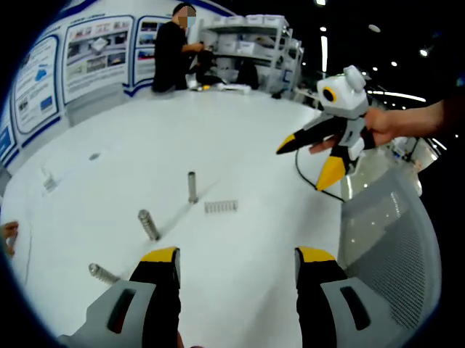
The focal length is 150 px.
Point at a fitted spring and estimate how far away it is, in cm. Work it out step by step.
Position in the image: (223, 206)
Opposite edges: (205, 208), (237, 205)
Apparent size = √((237 − 205)² + (208 − 205)²) = 32 px
Real size ≈ 5.3 cm
Depth = focal length × real size ÷ apparent size = 150 × 5.3 ÷ 32 = 24.8 cm
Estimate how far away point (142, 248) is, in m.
0.168
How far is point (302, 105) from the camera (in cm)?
128.0
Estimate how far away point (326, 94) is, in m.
0.179
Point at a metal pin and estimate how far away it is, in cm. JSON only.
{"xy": [144, 217], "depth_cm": 14.9}
